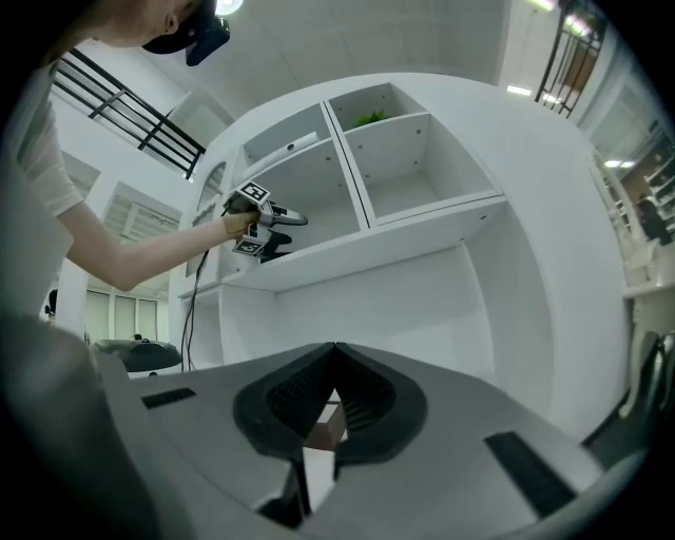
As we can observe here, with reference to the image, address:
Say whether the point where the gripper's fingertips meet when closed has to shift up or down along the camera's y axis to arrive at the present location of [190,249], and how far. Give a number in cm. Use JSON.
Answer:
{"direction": "up", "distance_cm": 8.7}

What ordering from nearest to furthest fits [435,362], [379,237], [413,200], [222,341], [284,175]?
1. [379,237]
2. [222,341]
3. [435,362]
4. [284,175]
5. [413,200]

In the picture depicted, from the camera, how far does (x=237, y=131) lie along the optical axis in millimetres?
1267

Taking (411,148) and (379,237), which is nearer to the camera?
(379,237)

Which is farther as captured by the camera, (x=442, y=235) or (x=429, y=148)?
(x=429, y=148)

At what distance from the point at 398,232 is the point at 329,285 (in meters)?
0.310

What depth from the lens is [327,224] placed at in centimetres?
58.3

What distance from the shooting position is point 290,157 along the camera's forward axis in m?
0.398

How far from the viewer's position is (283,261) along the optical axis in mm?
321

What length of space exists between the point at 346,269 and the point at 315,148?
0.359m

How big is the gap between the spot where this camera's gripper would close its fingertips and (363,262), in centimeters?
32.5

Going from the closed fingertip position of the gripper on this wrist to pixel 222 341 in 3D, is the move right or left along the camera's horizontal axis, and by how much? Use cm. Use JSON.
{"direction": "left", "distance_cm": 28.4}

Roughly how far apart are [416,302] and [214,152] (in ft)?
7.868

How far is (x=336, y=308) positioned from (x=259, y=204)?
0.368 metres

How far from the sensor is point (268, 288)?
0.506 m

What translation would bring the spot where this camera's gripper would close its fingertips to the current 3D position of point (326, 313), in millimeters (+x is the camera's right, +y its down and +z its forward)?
(-31, 100, 400)

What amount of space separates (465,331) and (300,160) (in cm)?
69.6

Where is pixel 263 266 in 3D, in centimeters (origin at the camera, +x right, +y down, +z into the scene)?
(-16.7, -0.1, 33.6)

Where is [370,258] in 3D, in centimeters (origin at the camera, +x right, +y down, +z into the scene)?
(8.4, -2.0, 40.5)

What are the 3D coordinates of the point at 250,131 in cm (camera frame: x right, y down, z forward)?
(-81.4, -126.3, 110.0)

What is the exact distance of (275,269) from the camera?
0.354 m

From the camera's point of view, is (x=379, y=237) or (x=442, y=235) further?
(x=442, y=235)

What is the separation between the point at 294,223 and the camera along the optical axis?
14.79 inches

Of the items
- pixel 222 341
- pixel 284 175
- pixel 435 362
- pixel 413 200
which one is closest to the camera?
pixel 222 341

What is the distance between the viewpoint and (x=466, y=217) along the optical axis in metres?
0.256

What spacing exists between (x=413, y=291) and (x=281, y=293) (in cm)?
45.9

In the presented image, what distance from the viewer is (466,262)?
16.15 inches
